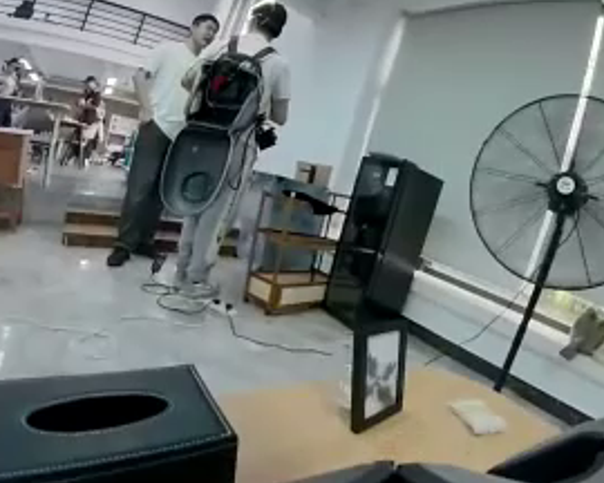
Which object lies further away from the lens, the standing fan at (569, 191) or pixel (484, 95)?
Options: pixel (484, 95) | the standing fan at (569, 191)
pixel (484, 95)
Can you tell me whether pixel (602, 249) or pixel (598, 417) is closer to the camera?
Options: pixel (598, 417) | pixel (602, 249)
pixel (602, 249)
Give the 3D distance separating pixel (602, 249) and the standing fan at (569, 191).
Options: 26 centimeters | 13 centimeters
26 centimeters
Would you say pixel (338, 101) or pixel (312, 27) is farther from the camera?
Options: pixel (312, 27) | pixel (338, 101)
pixel (312, 27)
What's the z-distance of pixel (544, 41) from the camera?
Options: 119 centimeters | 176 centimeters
176 centimeters
